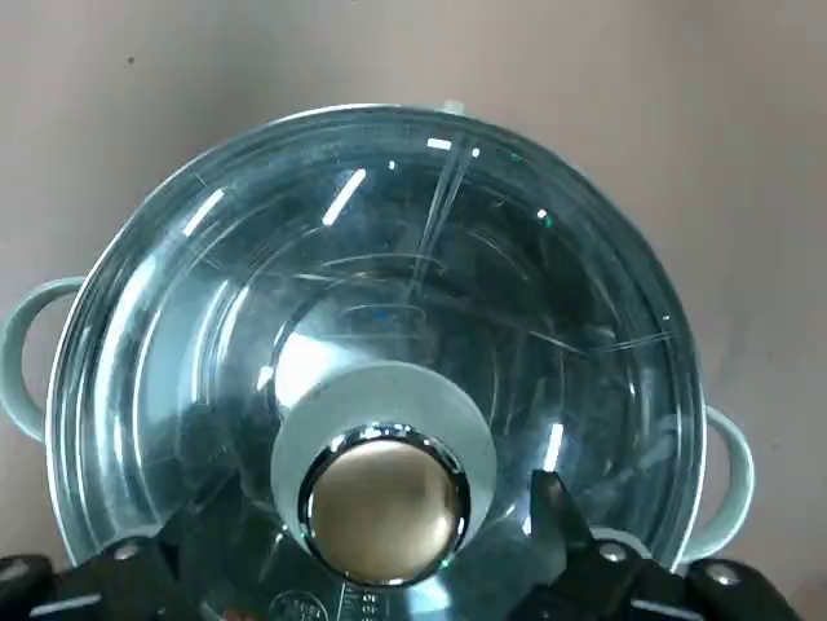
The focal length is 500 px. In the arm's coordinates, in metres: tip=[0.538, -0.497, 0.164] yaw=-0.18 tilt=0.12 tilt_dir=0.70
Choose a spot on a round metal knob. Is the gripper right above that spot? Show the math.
Round metal knob: at (384, 505)
Where the gripper would land: (389, 480)
Error right in the picture ≈ -0.001 m
Error up in the picture ≈ 0.004 m
Picture right, in the arm's axes = (cos(yaw), sin(yaw)) = (cos(-0.18), sin(-0.18)) = (0.984, -0.179)
Picture up, in the arm's axes = (-sin(yaw), cos(yaw)) = (0.179, 0.984)
Move = error right × picture right + error up × picture up = -0.001 × (0.984, -0.179) + 0.004 × (0.179, 0.984) = (0.000, 0.004) m
Target = tip + move = (0.538, -0.497) + (0.000, 0.004) = (0.538, -0.493) m
Length of the move = √(0.000² + 0.004²) = 0.004 m
Lined up (within 0.02 m)? 0.004 < 0.02, so yes
